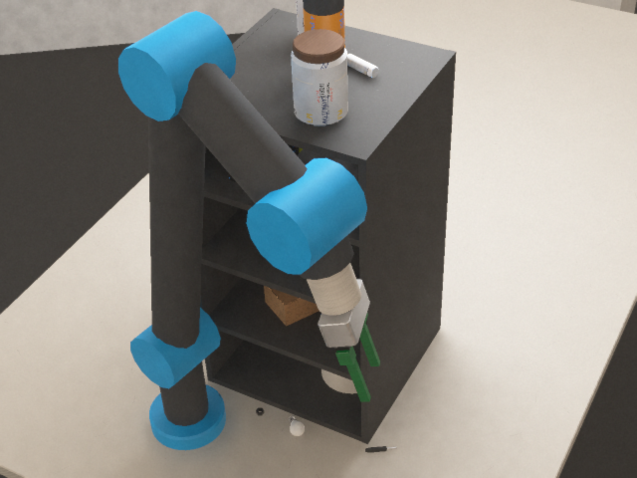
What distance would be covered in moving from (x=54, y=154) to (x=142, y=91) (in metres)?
2.657

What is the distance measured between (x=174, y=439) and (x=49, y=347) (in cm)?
37.5

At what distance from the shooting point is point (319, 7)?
1537mm

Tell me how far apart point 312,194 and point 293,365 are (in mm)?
778

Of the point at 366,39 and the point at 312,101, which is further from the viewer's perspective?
the point at 366,39

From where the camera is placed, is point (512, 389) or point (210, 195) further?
point (512, 389)

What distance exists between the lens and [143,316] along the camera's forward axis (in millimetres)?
2128

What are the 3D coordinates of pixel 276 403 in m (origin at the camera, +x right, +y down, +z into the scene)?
(-0.076, 0.295, 1.931)

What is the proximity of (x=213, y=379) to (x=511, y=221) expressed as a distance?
74.9 cm

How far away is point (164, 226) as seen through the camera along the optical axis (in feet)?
5.028

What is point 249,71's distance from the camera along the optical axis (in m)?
1.655

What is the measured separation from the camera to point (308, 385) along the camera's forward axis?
1.959 meters

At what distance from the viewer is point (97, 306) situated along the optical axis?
2.154 meters

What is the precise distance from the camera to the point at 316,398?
193.5 centimetres

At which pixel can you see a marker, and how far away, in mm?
[361, 66], 1628 mm

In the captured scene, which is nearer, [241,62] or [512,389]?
[241,62]

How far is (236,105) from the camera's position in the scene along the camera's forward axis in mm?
1321

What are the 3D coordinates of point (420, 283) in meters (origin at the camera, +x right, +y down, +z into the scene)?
(0.177, 0.077, 1.869)
